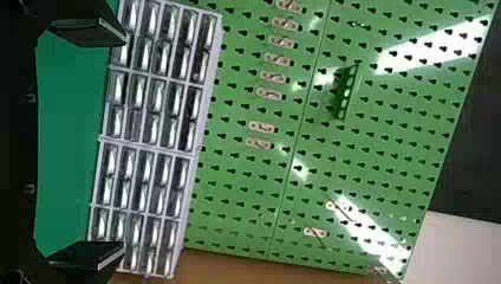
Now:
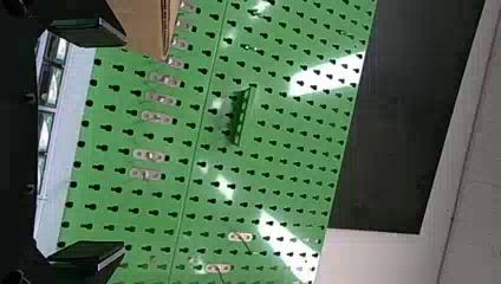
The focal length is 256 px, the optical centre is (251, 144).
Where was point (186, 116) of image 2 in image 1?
[293, 92]
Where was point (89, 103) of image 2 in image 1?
[216, 82]
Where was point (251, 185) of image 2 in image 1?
[350, 158]
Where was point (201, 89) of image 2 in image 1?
[308, 67]
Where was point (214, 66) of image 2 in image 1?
[321, 45]
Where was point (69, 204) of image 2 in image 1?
[200, 164]
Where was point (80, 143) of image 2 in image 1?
[209, 115]
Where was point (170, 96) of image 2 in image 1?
[281, 74]
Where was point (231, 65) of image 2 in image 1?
[337, 43]
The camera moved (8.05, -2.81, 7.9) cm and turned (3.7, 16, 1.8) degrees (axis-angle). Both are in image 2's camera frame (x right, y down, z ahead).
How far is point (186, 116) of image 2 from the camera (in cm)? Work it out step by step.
In image 1: (293, 92)
Lens distortion: small
With the camera's turn undone = (293, 92) rotated by (-3.7, -16, -1.8) degrees = (220, 109)
Disparity in x = 220 - 186 = 34 px
Pixels from centre = 220 - 251 = -31 px
Depth = (focal length · move right - pixels from centre · move ahead) / disparity = (256 · 8.05 - (-31) · 7.9) / 34 = (2060.8 - (-244.9)) / 34 = 2305.7 / 34 = 67.8 cm
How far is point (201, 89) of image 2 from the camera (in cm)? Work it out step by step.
In image 1: (308, 67)
Lens distortion: small
With the camera's turn undone = (308, 67) rotated by (-3.7, -16, -1.8) degrees = (233, 86)
Disparity in x = 233 - 201 = 32 px
Pixels from centre = 233 - 251 = -18 px
Depth = (focal length · move right - pixels from centre · move ahead) / disparity = (256 · 8.05 - (-18) · 7.9) / 32 = (2060.8 - (-142.2)) / 32 = 2203 / 32 = 68.8 cm
